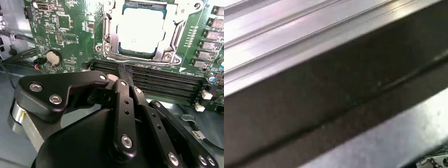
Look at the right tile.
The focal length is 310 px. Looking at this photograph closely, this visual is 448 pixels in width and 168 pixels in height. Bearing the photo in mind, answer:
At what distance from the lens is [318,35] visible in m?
0.211

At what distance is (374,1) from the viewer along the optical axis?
21.4cm

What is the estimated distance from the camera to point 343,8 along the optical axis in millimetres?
213

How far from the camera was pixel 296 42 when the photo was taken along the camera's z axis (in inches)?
8.28

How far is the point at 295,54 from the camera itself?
0.687 feet

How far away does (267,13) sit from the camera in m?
0.212

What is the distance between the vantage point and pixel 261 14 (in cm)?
21.2

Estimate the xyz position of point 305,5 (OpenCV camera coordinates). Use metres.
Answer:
(-0.021, -0.054, 0.213)

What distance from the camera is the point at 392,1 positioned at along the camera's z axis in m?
0.213

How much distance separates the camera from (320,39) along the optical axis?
0.210m
